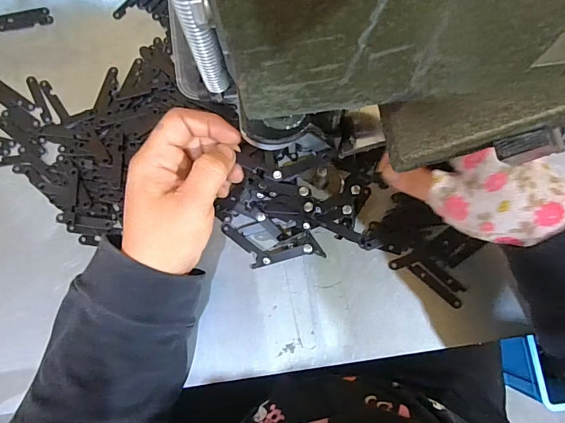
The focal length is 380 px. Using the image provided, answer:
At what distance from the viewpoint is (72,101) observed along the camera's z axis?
0.366m

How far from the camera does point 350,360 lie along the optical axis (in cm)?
31.1

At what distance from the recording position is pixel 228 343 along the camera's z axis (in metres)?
0.321

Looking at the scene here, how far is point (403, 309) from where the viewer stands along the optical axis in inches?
12.56

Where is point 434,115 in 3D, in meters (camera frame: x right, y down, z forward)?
(0.068, -0.043, 0.168)

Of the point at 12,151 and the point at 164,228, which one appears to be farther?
the point at 12,151

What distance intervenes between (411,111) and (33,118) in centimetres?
34.7

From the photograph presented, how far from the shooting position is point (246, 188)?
341 mm

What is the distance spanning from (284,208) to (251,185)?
36 millimetres

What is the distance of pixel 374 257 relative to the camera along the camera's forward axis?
0.328m

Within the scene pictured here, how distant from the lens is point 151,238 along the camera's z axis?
0.242 m

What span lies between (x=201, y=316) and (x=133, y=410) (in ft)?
0.280

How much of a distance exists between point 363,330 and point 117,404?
0.187m

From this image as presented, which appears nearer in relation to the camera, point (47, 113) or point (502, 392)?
point (47, 113)

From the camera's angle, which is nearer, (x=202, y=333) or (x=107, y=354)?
(x=107, y=354)

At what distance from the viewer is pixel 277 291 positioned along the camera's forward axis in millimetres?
327

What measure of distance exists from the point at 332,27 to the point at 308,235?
0.261 metres

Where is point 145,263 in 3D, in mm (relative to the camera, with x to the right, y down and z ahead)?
(-85, 33, 246)

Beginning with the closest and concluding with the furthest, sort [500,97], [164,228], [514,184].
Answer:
[500,97], [514,184], [164,228]

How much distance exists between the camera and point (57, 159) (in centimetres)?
35.8

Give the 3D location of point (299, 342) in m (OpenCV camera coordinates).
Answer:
(0.015, 0.109, 0.318)

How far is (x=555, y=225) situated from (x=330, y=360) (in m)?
0.194

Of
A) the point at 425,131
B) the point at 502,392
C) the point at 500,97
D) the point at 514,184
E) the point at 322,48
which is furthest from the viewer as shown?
the point at 502,392
